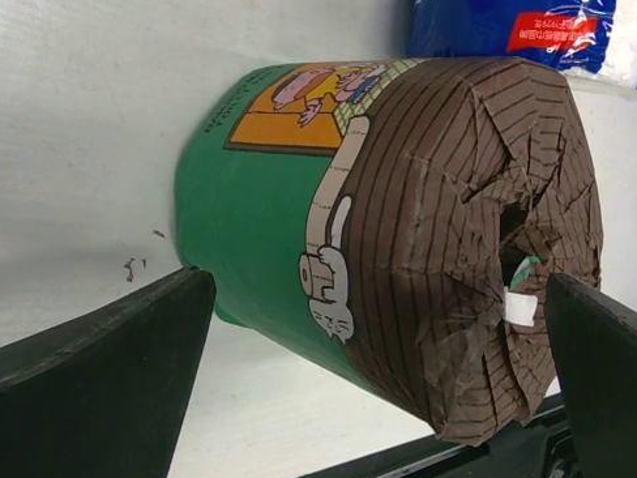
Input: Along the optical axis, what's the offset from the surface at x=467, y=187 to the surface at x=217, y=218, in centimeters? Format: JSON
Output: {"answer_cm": 5.3}
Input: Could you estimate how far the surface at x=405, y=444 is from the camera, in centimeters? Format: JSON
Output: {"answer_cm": 35.0}
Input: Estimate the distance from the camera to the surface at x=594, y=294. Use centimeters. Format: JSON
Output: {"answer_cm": 11.4}
